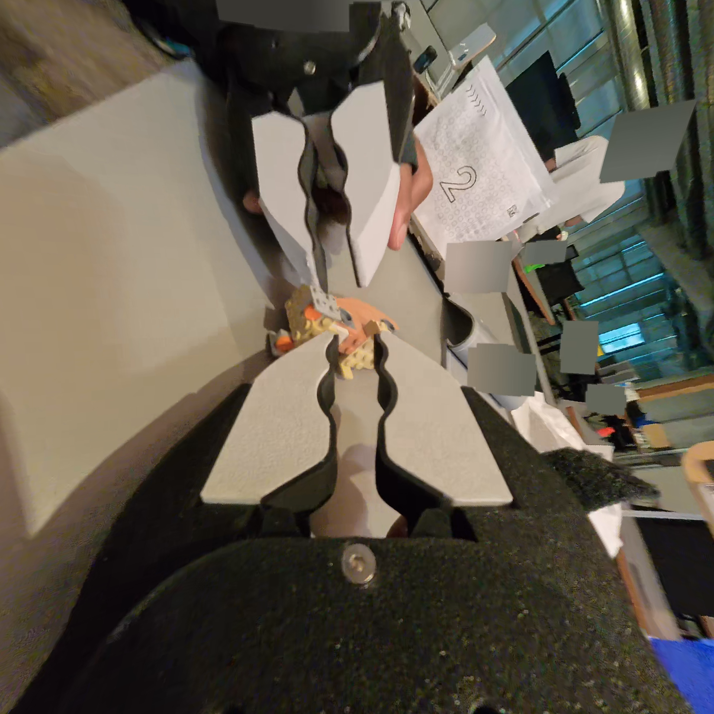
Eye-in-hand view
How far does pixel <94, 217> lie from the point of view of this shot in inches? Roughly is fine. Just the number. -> 5
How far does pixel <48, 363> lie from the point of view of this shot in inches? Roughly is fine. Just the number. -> 4
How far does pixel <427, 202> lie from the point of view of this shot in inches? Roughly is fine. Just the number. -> 15
